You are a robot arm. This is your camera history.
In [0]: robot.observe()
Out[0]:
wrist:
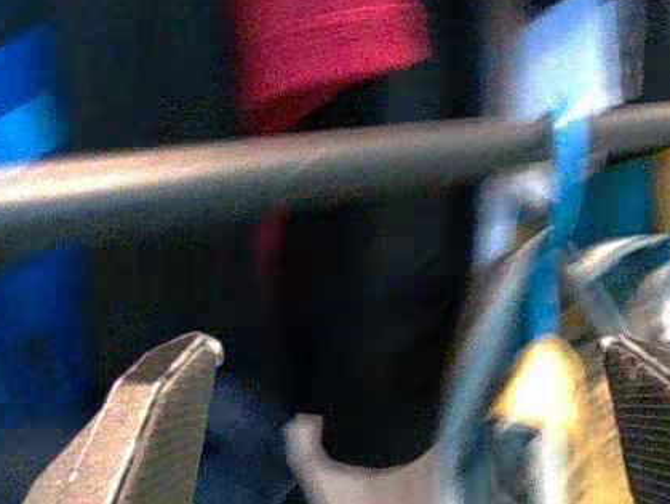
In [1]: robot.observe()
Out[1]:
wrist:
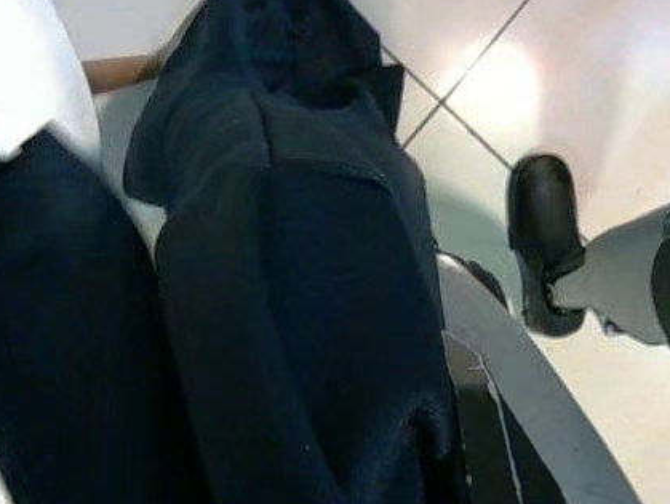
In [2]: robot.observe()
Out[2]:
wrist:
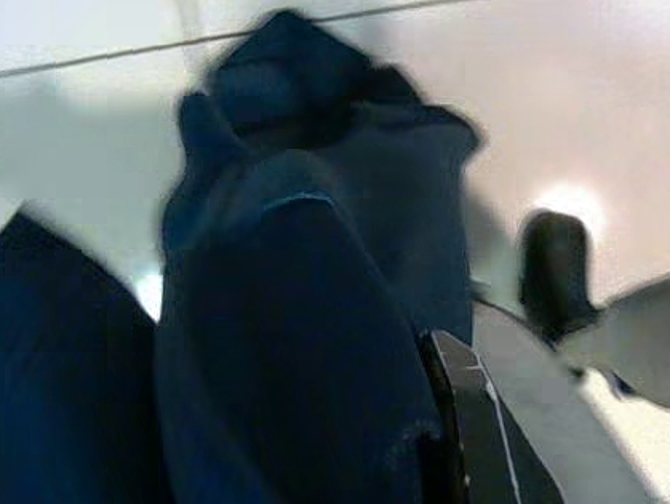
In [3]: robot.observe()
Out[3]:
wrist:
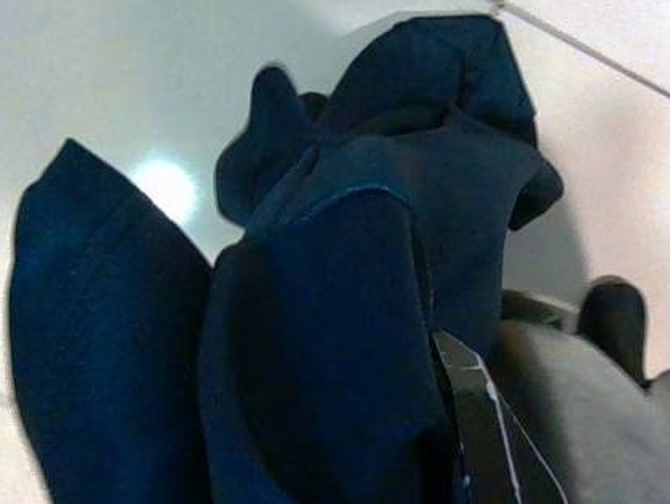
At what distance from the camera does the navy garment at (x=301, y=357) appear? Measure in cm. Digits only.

9.7

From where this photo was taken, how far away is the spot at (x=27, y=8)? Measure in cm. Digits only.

64.7

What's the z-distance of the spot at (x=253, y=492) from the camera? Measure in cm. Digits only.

7.2

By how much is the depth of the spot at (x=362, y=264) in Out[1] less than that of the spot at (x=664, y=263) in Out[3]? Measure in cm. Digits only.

55.1

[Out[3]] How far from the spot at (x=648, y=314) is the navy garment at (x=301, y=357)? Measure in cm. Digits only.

64.5

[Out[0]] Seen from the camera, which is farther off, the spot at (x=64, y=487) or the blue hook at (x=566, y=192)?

blue hook at (x=566, y=192)

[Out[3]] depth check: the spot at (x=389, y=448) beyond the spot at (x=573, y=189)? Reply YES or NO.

NO.

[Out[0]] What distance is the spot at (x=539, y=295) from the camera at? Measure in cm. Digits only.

26.3

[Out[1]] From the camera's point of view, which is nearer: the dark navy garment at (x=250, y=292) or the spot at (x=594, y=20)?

dark navy garment at (x=250, y=292)

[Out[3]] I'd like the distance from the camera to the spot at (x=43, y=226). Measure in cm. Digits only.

9.8

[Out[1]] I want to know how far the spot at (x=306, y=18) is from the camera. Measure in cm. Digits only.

61.6

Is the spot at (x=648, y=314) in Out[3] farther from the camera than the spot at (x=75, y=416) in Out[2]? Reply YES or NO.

YES.

